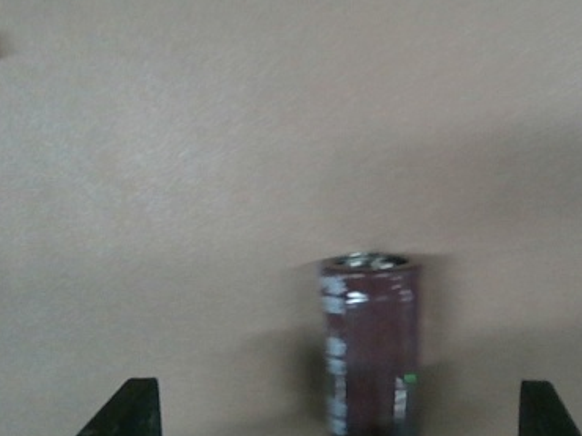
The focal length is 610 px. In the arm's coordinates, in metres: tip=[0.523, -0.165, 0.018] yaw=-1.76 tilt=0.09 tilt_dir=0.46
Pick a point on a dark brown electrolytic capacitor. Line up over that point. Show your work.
Dark brown electrolytic capacitor: pixel (373, 373)
Spot straight below the gripper: (339, 413)
Offset right in the picture ≈ 0.010 m
Offset up in the picture ≈ 0.012 m
Picture right, in the arm's axes = (cos(yaw), sin(yaw)) = (cos(-1.76), sin(-1.76)) = (-0.188, -0.982)
Picture up, in the arm's axes = (-sin(yaw), cos(yaw)) = (0.982, -0.188)
Move = offset right × picture right + offset up × picture up = 0.010 × (-0.188, -0.982) + 0.012 × (0.982, -0.188) = (0.010, -0.012) m
New position = tip + move = (0.523, -0.165) + (0.010, -0.012) = (0.533, -0.177) m
Length of the move = √(0.010² + (-0.012)²) = 0.016 m
Lined up before moving (within 0.02 m)? 0.016 < 0.02, so yes
